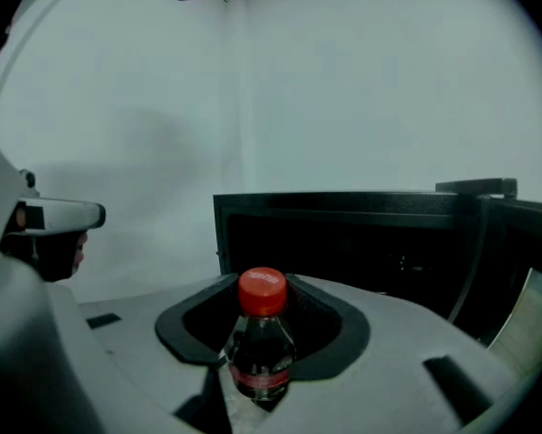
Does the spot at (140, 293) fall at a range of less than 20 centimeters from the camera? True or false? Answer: false
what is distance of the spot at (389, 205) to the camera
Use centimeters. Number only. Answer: 12.8
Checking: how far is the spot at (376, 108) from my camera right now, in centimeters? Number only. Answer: 34.1
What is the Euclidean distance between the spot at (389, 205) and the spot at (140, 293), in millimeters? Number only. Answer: 692
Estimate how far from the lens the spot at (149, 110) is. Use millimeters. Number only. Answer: 335
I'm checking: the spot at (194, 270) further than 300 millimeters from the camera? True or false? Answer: true
